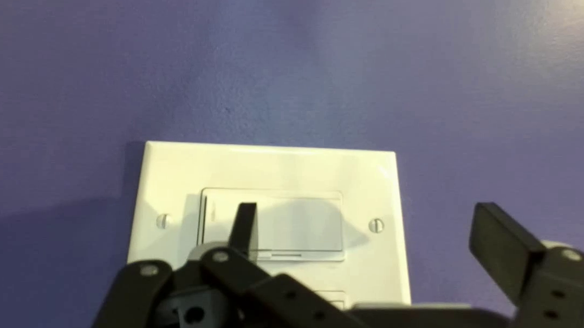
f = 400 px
<question>Compare the spot at (413,59) with the spot at (164,166): which one is closer to the camera?</question>
<answer>The spot at (164,166)</answer>
<question>Check if the spot at (99,228) is closer to camera than the spot at (448,313).</question>
<answer>No</answer>
<question>depth from camera for the spot at (268,128)
Use millimetres.</question>
<answer>205 millimetres</answer>
<question>How far is the spot at (268,128) away from the spot at (164,166)? Use millimetres.</question>
<answer>55 millimetres</answer>
